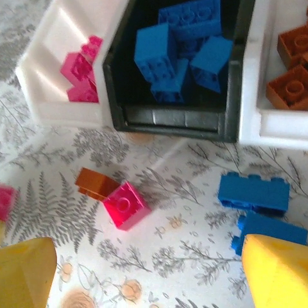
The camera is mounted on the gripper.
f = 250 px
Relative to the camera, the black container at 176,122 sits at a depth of 22.4 cm.
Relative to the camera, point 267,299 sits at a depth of 7.8 cm.
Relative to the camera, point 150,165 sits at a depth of 25.8 cm.
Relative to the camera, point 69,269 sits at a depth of 24.6 cm.
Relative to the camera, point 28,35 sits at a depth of 45.1 cm.
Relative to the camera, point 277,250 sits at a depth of 7.8 cm.
